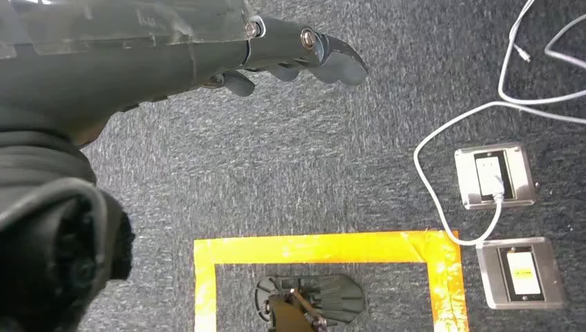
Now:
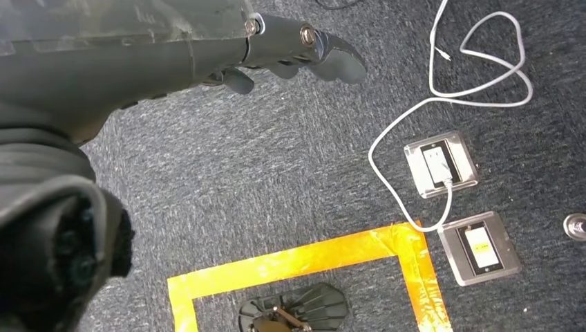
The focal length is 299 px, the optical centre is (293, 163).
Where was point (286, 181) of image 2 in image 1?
[322, 166]
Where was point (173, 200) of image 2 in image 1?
[209, 166]
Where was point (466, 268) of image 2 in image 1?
[501, 291]
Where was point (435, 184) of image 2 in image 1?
[483, 196]
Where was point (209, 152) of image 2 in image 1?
[250, 124]
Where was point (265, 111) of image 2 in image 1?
[311, 91]
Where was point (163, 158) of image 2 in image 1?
[205, 123]
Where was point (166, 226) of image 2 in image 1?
[199, 190]
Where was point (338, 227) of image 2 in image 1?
[369, 223]
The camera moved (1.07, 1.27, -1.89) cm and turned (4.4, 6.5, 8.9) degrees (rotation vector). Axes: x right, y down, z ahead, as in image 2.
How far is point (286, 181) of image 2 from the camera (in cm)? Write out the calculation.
Match in image 1: (322, 166)
Lens distortion: small
Corrected for the turn = (322, 166) rotated by (-4.4, -6.5, -8.9) degrees = (290, 187)
Shift in y = 187 - 181 = 6 px, too small to triangulate
Depth ~ 70.6 cm
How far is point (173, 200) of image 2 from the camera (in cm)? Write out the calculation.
Match in image 1: (209, 166)
Lens distortion: small
Corrected for the turn = (209, 166) rotated by (-4.4, -6.5, -8.9) degrees = (174, 206)
Shift in y = 206 - 200 = 6 px, too small to triangulate
Depth ~ 75.7 cm
